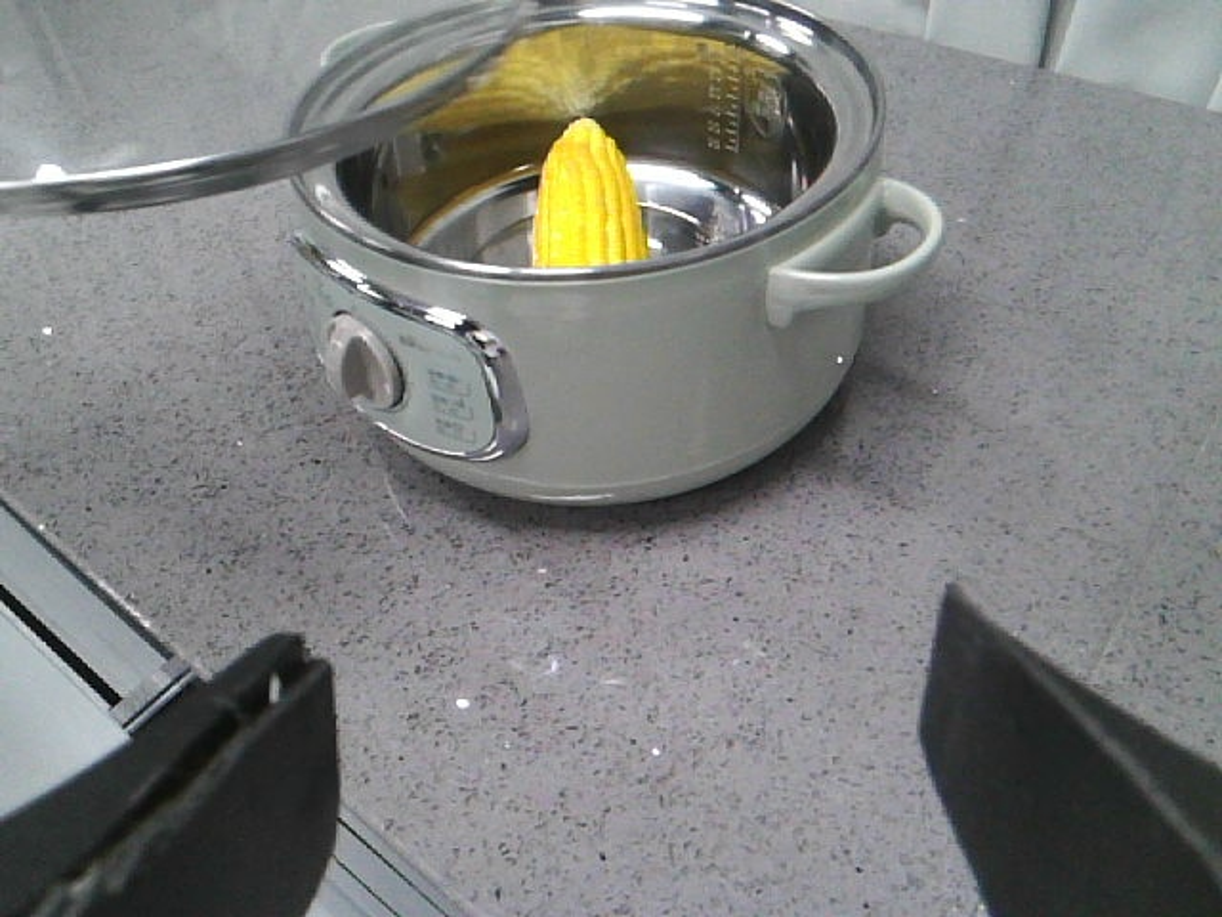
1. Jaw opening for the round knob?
4.0 centimetres
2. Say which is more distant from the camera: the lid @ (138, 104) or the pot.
the lid
